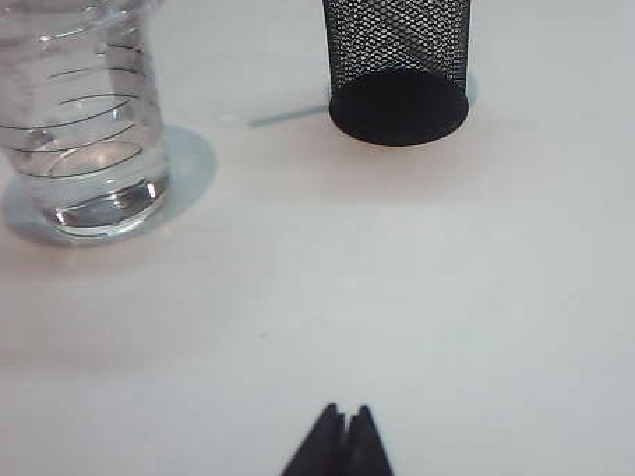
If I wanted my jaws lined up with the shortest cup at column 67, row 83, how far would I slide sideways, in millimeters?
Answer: Left: 124 mm.
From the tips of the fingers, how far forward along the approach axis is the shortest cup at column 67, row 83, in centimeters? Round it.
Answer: 16 cm.
